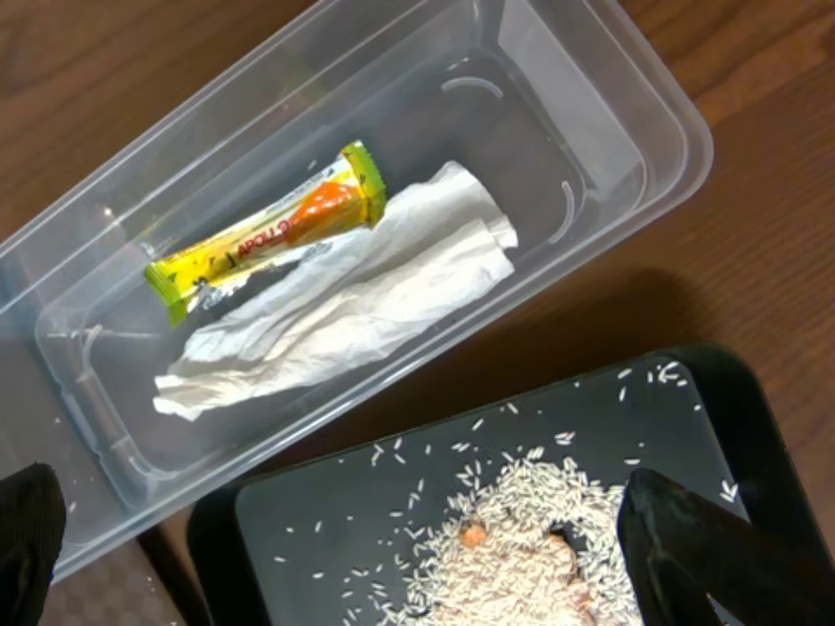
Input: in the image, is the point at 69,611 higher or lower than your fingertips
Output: lower
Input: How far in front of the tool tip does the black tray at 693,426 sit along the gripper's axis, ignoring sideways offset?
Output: 15.1 cm
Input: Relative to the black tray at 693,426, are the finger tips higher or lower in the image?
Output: lower
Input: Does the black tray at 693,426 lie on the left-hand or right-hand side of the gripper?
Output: right
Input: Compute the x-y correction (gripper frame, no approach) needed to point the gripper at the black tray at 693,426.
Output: right: 17.1 cm and down: 9.1 cm
